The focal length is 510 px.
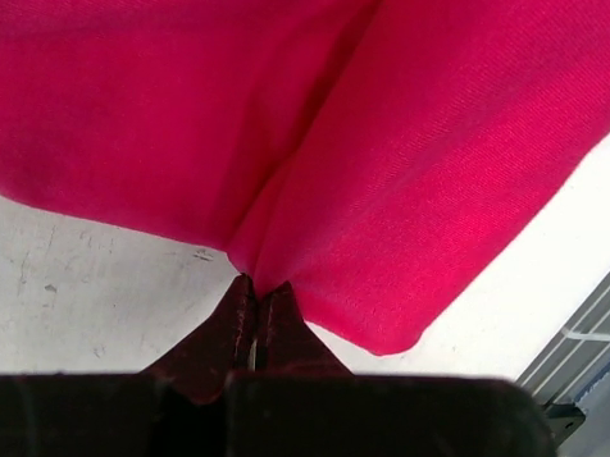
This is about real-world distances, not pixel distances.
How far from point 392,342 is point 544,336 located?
0.479 ft

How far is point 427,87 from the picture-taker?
108 millimetres

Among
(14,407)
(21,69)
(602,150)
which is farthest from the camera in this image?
(602,150)

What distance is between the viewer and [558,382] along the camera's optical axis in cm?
31.5

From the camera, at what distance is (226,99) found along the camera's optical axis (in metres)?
0.126

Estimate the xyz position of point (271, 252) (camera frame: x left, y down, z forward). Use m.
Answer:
(0.009, 0.006, 0.133)

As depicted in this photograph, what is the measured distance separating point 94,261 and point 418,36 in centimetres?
10.5

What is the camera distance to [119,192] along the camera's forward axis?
129mm

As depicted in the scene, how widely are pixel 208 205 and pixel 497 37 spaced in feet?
0.270

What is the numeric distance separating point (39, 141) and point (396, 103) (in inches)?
3.24

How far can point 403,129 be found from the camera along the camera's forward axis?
0.368ft

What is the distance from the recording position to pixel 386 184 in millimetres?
120

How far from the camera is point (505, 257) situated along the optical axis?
213mm

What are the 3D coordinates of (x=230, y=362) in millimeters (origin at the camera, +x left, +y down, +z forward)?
(13, 23, 86)

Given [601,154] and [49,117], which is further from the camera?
[601,154]

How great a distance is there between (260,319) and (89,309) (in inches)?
2.64

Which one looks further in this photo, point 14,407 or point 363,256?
point 363,256

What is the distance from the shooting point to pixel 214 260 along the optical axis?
0.522 feet

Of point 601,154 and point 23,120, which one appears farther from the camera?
point 601,154

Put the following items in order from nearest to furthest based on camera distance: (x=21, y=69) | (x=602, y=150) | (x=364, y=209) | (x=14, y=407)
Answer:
(x=14, y=407) → (x=21, y=69) → (x=364, y=209) → (x=602, y=150)

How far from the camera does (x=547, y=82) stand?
11.3 centimetres

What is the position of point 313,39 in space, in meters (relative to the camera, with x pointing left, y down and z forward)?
(-0.002, -0.046, 0.123)

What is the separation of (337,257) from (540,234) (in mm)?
114
